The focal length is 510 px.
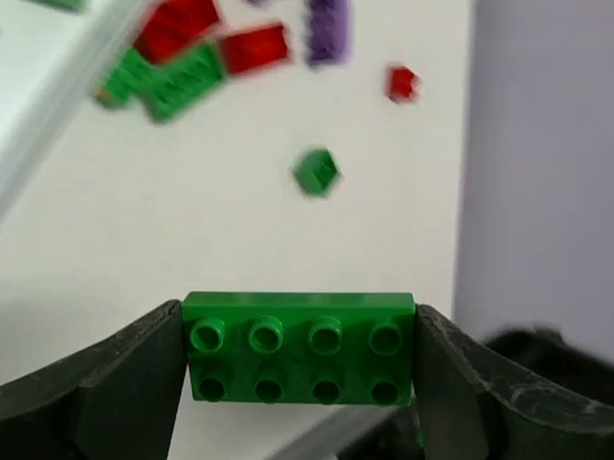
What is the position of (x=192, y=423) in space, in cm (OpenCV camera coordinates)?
(-9.3, 15.6, 40.4)

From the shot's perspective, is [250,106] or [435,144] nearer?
[250,106]

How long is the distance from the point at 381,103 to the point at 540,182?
0.311 meters

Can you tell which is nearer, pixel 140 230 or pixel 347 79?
pixel 140 230

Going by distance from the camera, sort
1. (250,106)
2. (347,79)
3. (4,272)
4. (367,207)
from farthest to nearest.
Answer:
(367,207) → (347,79) → (250,106) → (4,272)

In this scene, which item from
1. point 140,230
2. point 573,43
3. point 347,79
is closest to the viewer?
point 140,230

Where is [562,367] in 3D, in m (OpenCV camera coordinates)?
(0.131, 0.070, 0.252)

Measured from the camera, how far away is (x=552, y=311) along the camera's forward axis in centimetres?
77.0

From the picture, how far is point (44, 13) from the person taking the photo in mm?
275

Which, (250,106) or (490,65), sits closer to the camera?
(250,106)

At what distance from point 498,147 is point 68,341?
0.675 metres

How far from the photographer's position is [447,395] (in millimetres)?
100

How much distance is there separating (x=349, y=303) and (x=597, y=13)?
0.739 metres

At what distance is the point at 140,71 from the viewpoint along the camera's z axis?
1.045ft

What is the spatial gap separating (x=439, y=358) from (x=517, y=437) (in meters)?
0.042

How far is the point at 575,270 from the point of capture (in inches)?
29.32

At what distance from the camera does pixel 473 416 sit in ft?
0.273

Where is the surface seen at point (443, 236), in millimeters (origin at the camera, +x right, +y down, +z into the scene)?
(217, 11, 803)

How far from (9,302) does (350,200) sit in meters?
0.363

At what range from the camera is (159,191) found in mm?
362

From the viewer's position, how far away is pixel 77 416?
7.9 cm

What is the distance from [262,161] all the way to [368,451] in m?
0.388

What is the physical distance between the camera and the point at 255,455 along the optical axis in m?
0.475
